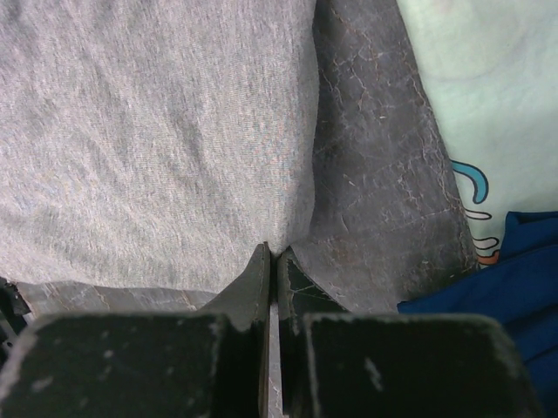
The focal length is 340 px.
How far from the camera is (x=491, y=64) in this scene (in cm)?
12.7

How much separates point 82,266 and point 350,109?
177 millimetres

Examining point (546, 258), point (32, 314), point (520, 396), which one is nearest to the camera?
point (520, 396)

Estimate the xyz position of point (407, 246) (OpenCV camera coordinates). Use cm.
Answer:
(6.7, 1.9, 17.5)

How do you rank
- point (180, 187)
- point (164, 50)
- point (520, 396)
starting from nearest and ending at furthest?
point (520, 396) < point (164, 50) < point (180, 187)

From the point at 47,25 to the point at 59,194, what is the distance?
0.089 meters

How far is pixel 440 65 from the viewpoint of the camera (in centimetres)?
12.9

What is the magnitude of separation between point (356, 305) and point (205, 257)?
91 mm

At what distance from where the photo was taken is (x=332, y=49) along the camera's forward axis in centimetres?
14.6

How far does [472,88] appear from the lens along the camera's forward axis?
0.131m

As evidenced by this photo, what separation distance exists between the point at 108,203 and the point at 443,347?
19.4 centimetres

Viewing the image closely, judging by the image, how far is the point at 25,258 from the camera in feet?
0.695

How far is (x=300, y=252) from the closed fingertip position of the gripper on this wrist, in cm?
4.5

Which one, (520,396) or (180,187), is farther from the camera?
(180,187)

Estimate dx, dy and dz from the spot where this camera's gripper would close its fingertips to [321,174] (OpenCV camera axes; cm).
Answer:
(2.3, -3.5, 2.1)

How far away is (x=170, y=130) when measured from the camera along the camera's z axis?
16.6cm

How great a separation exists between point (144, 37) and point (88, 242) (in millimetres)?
122

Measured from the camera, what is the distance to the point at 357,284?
0.192m

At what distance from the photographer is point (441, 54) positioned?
0.128 m

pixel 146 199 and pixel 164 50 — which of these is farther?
pixel 146 199

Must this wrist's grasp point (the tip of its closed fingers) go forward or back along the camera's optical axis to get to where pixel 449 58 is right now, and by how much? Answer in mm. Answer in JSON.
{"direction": "back", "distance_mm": 22}

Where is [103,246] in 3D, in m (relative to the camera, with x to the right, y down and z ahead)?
(-0.104, 0.022, 0.201)

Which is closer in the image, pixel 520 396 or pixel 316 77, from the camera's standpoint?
pixel 520 396

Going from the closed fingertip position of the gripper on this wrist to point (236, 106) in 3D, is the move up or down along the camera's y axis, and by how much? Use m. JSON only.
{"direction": "up", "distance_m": 0.062}

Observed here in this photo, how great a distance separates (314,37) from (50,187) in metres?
0.170

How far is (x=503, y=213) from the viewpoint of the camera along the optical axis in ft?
0.483

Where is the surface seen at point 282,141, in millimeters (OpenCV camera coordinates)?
(2, -29, 142)
